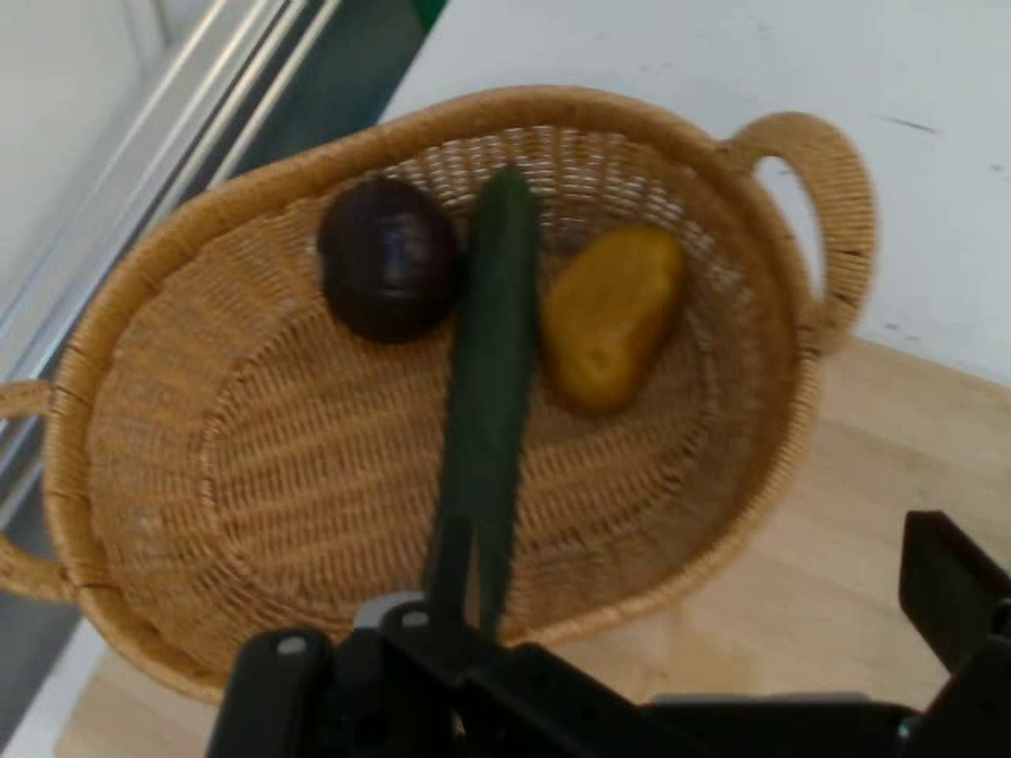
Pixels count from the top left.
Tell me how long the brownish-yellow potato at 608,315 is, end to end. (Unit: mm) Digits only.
91
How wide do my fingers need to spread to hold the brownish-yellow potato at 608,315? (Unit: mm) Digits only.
58
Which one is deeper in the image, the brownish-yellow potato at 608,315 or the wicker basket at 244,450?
wicker basket
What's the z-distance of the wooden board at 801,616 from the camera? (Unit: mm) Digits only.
434
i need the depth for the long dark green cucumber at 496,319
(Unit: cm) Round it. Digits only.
45
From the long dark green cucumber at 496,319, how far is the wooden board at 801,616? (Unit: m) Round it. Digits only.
0.19
